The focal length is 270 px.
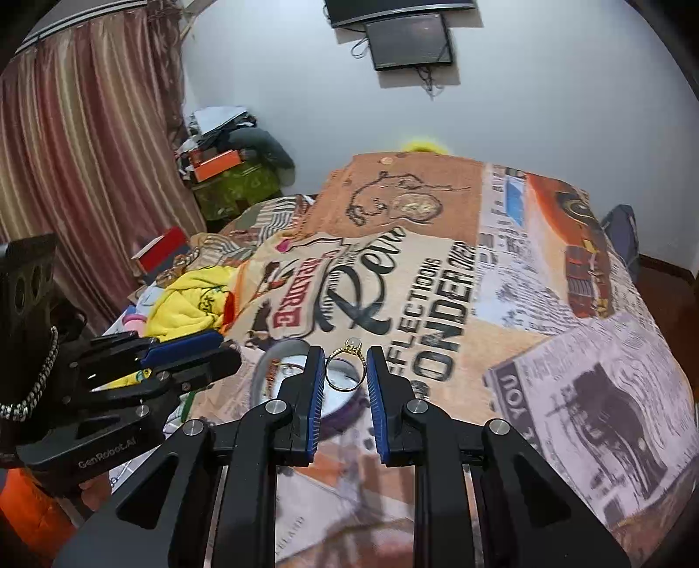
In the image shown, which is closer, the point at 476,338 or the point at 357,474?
the point at 357,474

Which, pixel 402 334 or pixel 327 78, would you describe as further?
pixel 327 78

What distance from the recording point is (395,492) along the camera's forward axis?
168 mm

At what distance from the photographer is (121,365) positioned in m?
0.125

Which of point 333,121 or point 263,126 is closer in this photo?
point 333,121

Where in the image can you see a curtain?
[78, 153]

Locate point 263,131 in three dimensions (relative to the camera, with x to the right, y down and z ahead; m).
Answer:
(-0.489, -0.994, 1.446)

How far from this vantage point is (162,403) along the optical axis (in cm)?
9.7

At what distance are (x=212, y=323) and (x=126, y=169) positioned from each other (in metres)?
1.653

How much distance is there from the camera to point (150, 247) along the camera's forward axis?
102.5cm

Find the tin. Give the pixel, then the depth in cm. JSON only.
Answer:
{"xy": [268, 366], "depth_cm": 25.2}

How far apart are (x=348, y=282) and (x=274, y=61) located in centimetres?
170.4

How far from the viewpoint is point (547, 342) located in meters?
0.218

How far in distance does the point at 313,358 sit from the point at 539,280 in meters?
0.404

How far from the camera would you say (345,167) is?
719mm

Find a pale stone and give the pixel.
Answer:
(350, 344)

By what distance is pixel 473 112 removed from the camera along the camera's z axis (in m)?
1.004

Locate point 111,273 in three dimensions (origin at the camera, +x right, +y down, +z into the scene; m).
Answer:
(-1.455, -0.101, 1.248)

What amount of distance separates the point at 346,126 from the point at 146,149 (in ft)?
4.528

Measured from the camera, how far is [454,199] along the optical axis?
581 mm
